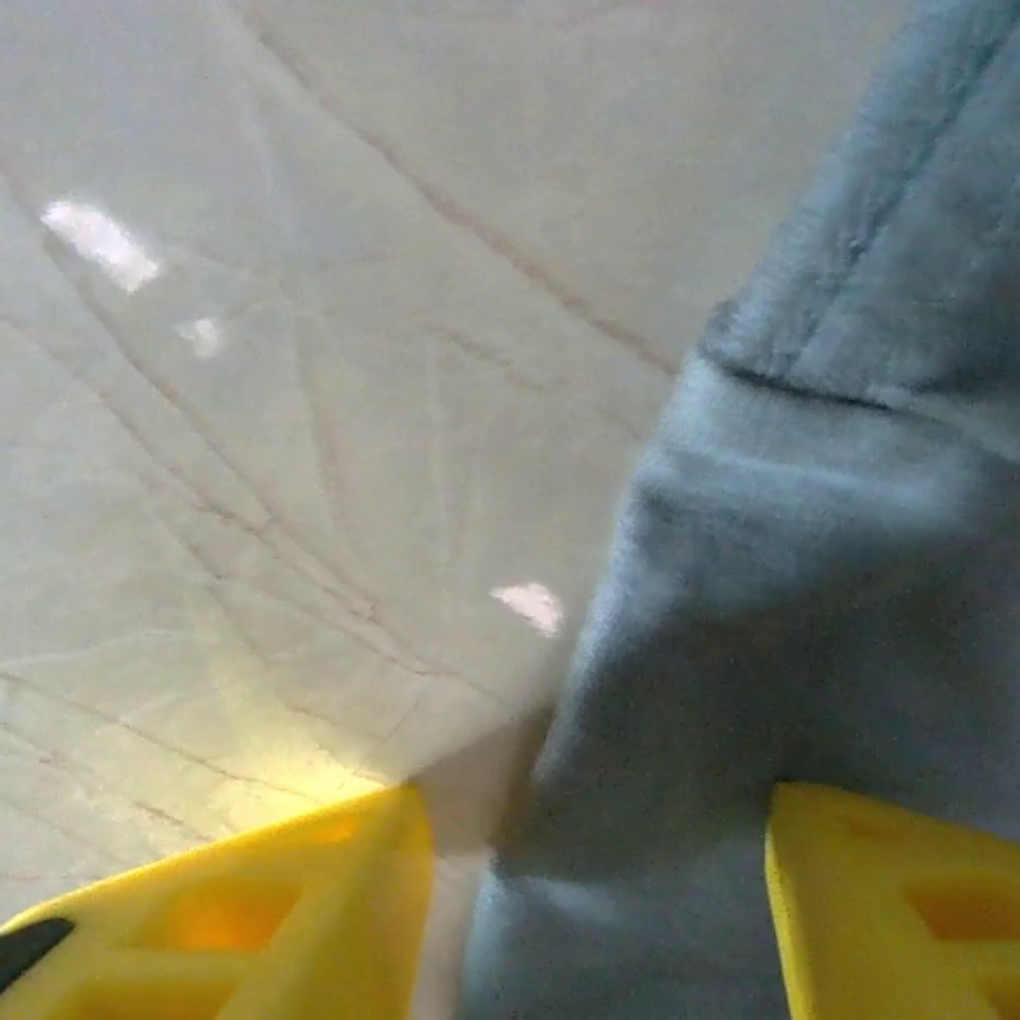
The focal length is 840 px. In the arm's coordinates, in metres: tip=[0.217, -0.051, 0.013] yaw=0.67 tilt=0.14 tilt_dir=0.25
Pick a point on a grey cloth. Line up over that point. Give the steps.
Grey cloth: pixel (946, 564)
Spot straight below the gripper: (598, 828)
Offset right in the image ≈ 0.030 m
Offset up in the image ≈ 0.036 m
Image right, in the arm's axes = (cos(yaw), sin(yaw)) = (cos(0.67), sin(0.67)) = (0.784, 0.621)
Image up, in the arm's axes = (-sin(yaw), cos(yaw)) = (-0.621, 0.784)
Move = offset right × image right + offset up × image up = 0.030 × (0.784, 0.621) + 0.036 × (-0.621, 0.784) = (0.001, 0.047) m
Target = tip + move = (0.217, -0.051) + (0.001, 0.047) = (0.218, -0.004) m
Distance to move = √(0.001² + 0.047²) = 0.047 m
Lined up already (within 0.02 m)? 0.047 ≥ 0.02, so no
